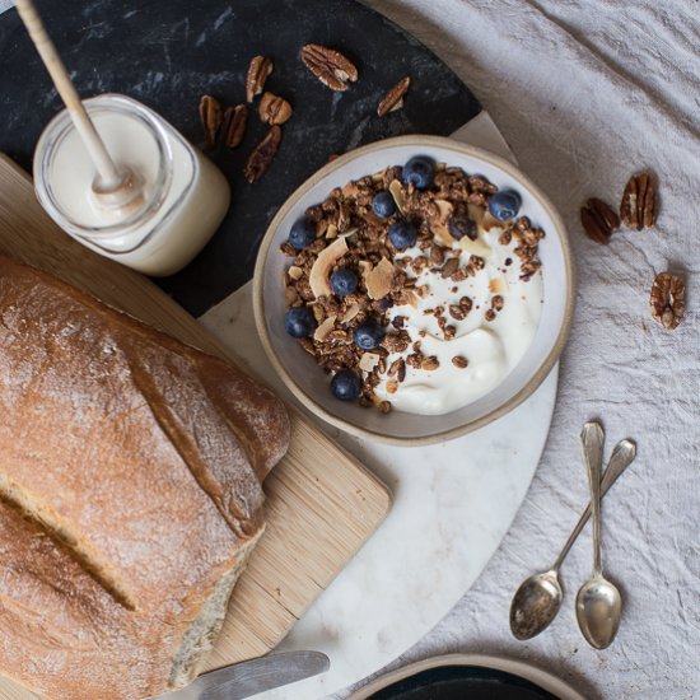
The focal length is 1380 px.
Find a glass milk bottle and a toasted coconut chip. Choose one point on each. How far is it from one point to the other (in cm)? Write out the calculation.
Glass milk bottle: at (157, 181), depth ≈ 65.0 cm
Toasted coconut chip: at (326, 267), depth ≈ 68.0 cm
Offset across the image ≈ 8.9 cm
Depth offset = 68.0 − 65.0 = 3.0 cm
Distance = √(offset across the image² + depth offset²) = √(8.9² + 3.0²) = 9.4 cm
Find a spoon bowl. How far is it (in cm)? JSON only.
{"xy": [598, 611], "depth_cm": 71.9}
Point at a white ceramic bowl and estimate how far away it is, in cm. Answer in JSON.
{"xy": [399, 420], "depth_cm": 68.5}
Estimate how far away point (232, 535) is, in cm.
63.6
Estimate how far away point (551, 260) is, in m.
0.67
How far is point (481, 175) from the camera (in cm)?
67.2
